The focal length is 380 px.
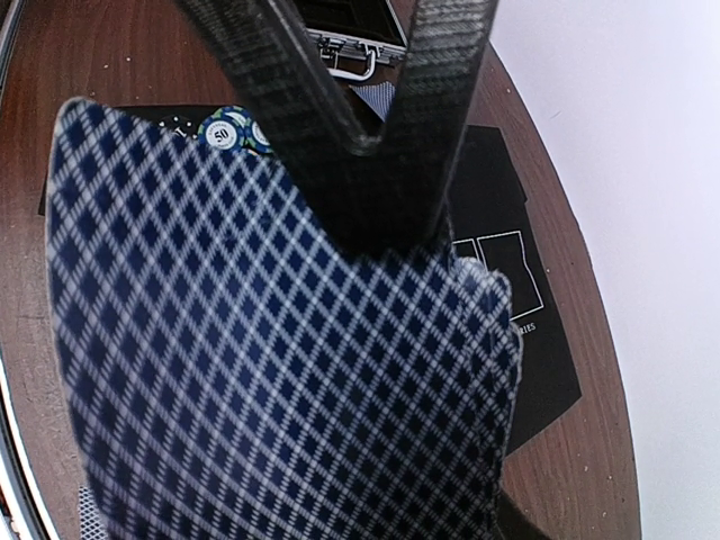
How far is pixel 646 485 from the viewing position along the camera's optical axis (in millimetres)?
463

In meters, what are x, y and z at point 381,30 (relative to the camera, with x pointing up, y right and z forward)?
(0.284, 0.020, 0.398)

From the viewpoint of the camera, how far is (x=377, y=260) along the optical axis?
5.5cm

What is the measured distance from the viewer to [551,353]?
0.403m

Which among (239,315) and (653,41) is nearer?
(239,315)

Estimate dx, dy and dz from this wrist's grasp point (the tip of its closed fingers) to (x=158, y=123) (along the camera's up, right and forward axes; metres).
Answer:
(0.169, -0.166, 0.166)

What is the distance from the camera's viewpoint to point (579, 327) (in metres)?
0.466

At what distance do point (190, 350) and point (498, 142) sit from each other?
48.3cm

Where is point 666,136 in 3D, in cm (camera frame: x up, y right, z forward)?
(18.2, 42.0, 39.6)

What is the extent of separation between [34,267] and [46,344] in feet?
0.182

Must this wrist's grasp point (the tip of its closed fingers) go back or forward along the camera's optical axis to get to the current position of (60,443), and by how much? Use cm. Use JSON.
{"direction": "forward", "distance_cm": 8.4}

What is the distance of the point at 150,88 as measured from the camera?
0.271 metres

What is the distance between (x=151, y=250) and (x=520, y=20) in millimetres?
723

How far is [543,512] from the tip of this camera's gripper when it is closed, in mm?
407

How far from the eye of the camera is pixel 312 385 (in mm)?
51

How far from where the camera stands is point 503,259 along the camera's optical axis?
40.6cm

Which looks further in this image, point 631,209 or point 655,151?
point 631,209

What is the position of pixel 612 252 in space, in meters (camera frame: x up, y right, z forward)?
(0.022, 0.380, 0.503)

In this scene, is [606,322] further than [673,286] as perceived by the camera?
Yes

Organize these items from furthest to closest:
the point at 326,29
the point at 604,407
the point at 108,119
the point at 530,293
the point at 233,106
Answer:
the point at 604,407 > the point at 530,293 > the point at 326,29 > the point at 233,106 > the point at 108,119

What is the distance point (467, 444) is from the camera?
5.5 centimetres

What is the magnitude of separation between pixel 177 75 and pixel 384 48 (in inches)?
8.96

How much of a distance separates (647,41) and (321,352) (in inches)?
24.47

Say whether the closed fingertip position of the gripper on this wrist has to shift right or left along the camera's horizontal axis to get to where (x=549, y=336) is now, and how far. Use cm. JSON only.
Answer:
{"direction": "right", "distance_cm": 21.5}

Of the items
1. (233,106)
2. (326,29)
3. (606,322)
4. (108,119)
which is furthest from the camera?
(606,322)

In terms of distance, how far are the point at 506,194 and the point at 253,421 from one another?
445 mm

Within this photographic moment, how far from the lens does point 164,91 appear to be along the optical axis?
0.277 meters
